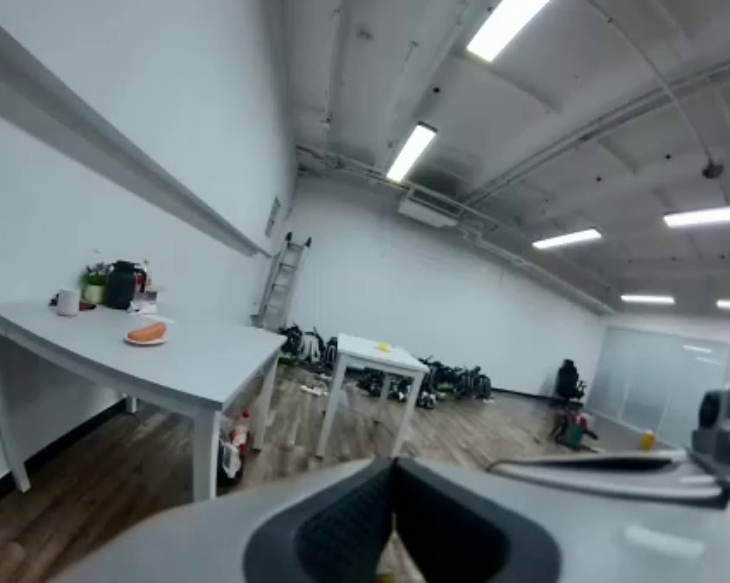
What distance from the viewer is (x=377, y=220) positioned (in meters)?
4.359

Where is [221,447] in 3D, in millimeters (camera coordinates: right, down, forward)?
(-653, 671, 951)

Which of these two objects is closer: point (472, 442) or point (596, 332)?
point (472, 442)

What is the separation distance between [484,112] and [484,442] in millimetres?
3396

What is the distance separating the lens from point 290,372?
9.708 feet

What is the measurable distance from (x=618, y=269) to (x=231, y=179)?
7067 millimetres

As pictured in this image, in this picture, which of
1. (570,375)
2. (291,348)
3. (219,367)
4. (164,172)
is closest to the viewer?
(219,367)

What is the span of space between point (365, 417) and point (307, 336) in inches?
64.72

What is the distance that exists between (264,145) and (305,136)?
105.8 centimetres

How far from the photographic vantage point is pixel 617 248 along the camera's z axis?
3.710 metres

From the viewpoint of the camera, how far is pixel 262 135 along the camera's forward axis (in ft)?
7.431

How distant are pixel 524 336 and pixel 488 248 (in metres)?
2.023

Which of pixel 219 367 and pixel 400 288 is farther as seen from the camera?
pixel 400 288

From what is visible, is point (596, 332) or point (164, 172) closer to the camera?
point (164, 172)

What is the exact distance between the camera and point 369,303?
423.4cm

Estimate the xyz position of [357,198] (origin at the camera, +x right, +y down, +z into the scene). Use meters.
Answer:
(-0.138, -1.563, 4.323)

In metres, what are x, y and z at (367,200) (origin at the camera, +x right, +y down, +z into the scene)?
(0.033, -1.545, 4.352)

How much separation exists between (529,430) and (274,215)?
4415 millimetres

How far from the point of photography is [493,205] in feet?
13.774

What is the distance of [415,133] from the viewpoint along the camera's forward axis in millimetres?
2267

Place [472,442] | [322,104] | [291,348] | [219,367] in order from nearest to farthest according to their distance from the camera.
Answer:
1. [219,367]
2. [472,442]
3. [322,104]
4. [291,348]

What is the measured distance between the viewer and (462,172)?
11.523 ft

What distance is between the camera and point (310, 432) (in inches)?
68.02
